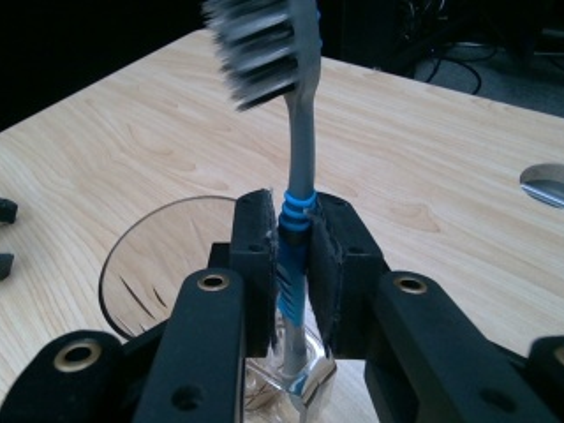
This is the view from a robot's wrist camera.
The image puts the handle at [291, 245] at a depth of 10.0cm.
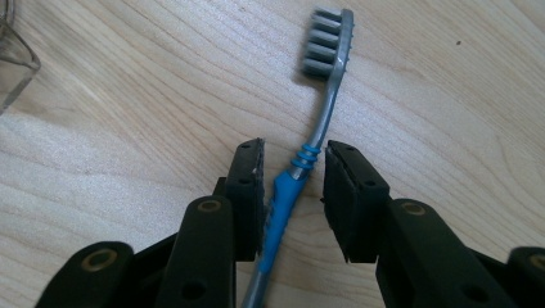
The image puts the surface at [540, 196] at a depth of 12.9cm.
